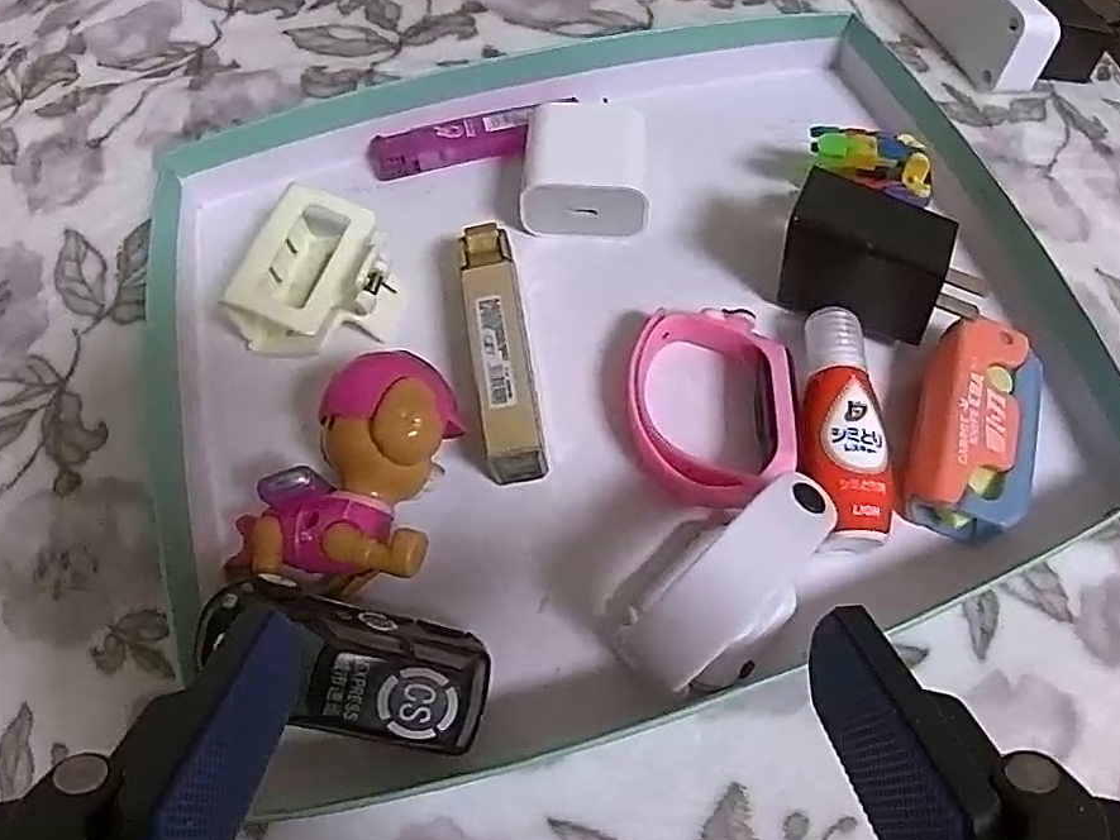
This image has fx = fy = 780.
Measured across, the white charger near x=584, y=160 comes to 39 millimetres.
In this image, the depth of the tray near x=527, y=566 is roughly 213 millimetres.
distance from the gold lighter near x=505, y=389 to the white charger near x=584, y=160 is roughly 86 millimetres
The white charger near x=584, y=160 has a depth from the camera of 246 millimetres.
